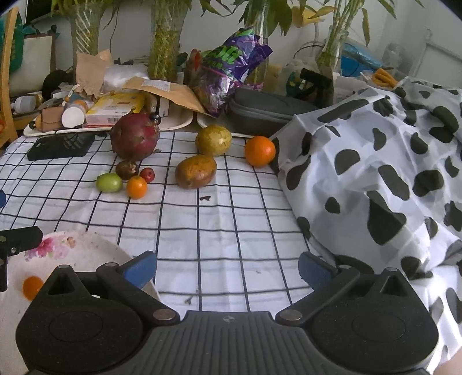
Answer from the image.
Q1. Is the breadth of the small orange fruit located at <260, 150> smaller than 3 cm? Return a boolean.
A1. false

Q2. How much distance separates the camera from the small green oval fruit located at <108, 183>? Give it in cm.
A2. 25.7 cm

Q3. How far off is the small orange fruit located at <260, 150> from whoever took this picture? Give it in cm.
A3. 33.3 cm

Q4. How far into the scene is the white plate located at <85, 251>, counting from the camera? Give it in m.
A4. 0.184 m

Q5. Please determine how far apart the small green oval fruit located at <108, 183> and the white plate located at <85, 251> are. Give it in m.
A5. 0.106 m

